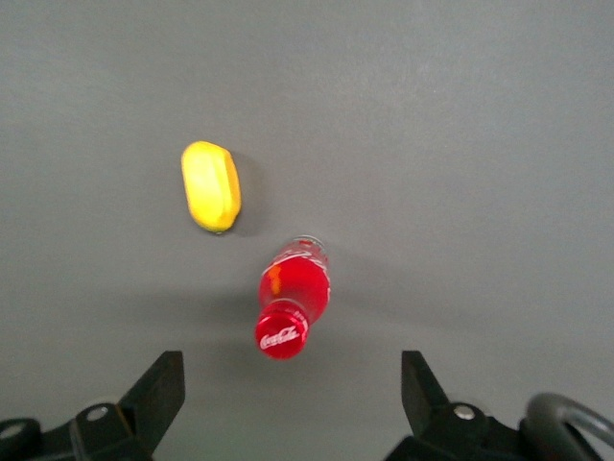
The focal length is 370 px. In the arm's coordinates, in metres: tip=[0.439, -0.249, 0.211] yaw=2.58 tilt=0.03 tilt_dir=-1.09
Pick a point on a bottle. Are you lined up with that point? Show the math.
Bottle: pixel (289, 312)
Where the gripper would land: (292, 335)
Gap right in the picture ≈ -0.002 m
Gap up in the picture ≈ 0.009 m
Picture right, in the arm's axes = (cos(yaw), sin(yaw)) = (cos(2.58), sin(2.58)) = (-0.846, 0.533)
Picture up, in the arm's axes = (-sin(yaw), cos(yaw)) = (-0.533, -0.846)
Move = gap right × picture right + gap up × picture up = -0.002 × (-0.846, 0.533) + 0.009 × (-0.533, -0.846) = (-0.003, -0.009) m
Goal = tip + move = (0.439, -0.249) + (-0.003, -0.009) = (0.436, -0.258) m
Length of the move = √((-0.003)² + (-0.009)²) = 0.009 m
Lined up (within 0.02 m)? 0.009 < 0.02, so yes
